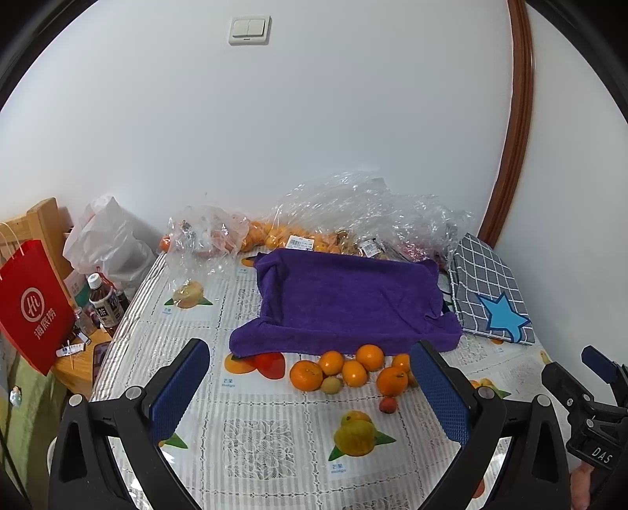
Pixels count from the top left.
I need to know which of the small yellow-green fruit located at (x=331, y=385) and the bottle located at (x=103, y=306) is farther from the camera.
the bottle
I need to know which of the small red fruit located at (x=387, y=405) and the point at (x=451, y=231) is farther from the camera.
the point at (x=451, y=231)
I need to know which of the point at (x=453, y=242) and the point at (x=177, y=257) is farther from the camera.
the point at (x=453, y=242)
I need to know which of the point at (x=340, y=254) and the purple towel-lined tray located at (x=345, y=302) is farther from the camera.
the point at (x=340, y=254)
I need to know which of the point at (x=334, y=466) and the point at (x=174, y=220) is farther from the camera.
the point at (x=174, y=220)
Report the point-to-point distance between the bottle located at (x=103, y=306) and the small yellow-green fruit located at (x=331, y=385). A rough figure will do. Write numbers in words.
four hundred forty-five millimetres
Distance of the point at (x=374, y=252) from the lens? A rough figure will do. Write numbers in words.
five hundred thirty-four millimetres
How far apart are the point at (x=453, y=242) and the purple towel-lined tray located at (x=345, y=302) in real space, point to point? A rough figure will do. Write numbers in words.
two hundred ninety-eight millimetres
